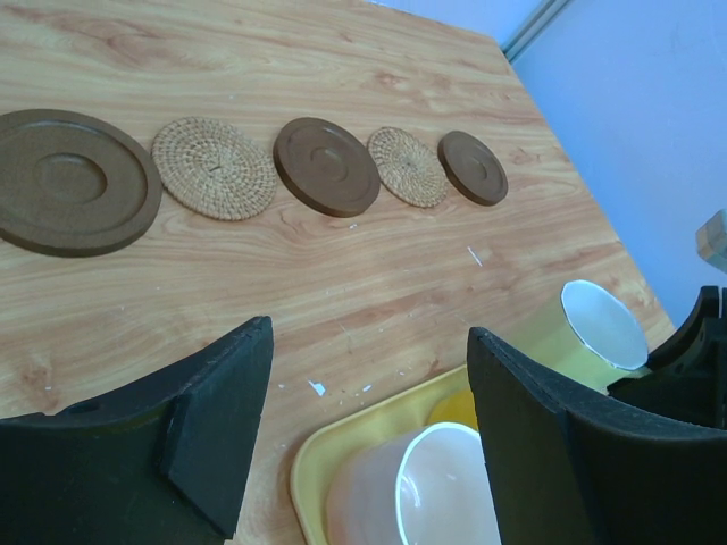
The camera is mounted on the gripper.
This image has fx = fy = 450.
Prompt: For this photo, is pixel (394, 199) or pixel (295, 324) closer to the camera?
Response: Pixel (295, 324).

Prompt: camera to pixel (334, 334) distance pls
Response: 35.3 centimeters.

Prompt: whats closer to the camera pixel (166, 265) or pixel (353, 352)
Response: Pixel (166, 265).

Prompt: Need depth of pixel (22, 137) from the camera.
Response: 28.0 centimeters.

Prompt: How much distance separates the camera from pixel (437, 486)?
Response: 29.7 centimeters.

